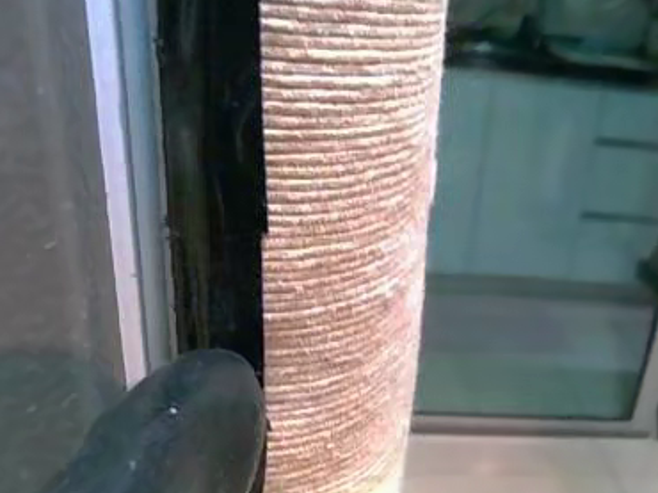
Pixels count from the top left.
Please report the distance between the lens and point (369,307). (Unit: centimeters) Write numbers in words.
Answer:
Eleven centimetres
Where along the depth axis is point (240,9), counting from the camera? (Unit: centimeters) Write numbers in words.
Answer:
Nine centimetres
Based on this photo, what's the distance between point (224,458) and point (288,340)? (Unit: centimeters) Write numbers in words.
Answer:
Two centimetres
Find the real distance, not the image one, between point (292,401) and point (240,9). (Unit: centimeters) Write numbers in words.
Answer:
Five centimetres
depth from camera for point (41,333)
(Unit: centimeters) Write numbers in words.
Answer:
Eleven centimetres
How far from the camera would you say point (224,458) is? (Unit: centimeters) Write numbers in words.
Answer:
Nine centimetres
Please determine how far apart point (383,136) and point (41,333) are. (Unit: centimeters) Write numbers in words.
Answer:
Five centimetres
